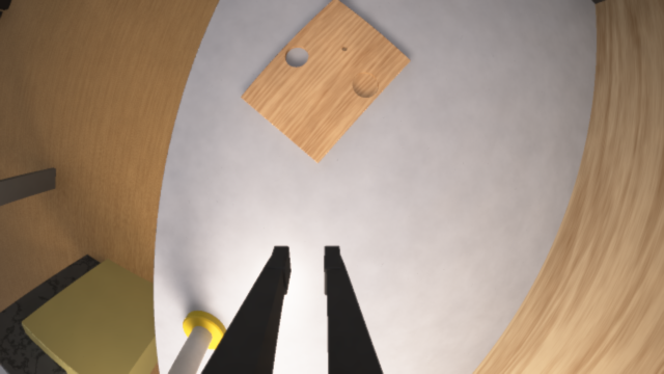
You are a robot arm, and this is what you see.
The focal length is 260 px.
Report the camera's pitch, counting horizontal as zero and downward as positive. 79°.
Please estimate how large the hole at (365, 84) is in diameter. 1.5 inches.
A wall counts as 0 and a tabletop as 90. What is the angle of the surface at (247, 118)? 90°.
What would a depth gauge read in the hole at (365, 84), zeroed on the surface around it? 0.2 inches.
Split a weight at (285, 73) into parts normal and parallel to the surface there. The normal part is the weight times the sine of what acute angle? 90°.
